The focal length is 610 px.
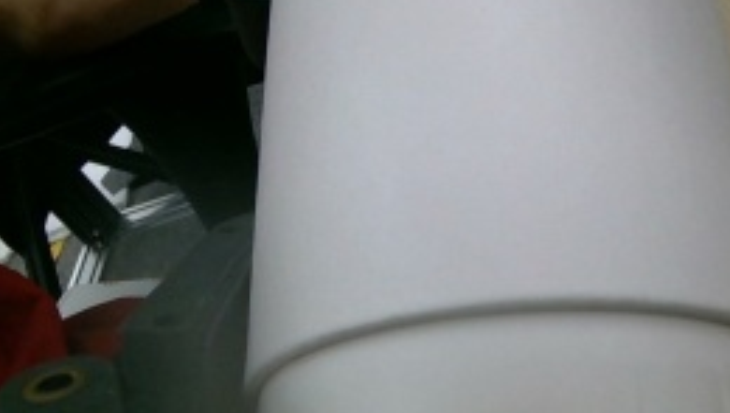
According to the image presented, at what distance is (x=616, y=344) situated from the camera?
0.049 metres

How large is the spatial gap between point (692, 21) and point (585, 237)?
35 mm

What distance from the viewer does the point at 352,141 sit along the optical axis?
6.4 centimetres

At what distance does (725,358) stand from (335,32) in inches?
2.08

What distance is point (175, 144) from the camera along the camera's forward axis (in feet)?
1.572

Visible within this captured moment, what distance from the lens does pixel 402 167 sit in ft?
0.196

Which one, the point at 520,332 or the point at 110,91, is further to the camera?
the point at 110,91

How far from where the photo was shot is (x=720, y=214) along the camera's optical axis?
58 millimetres

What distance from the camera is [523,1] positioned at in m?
0.063

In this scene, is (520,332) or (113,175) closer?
(520,332)

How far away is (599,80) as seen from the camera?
59 mm

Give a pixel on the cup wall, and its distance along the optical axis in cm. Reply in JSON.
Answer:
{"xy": [503, 155], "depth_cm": 5.7}

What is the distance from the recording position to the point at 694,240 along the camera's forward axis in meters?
0.055

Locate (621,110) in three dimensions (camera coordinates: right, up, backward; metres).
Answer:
(0.026, 0.010, -0.058)

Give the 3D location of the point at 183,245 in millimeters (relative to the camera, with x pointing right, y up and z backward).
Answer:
(-404, -89, -1442)

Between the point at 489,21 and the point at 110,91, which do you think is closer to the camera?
the point at 489,21

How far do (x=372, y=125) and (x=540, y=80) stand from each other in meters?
0.018
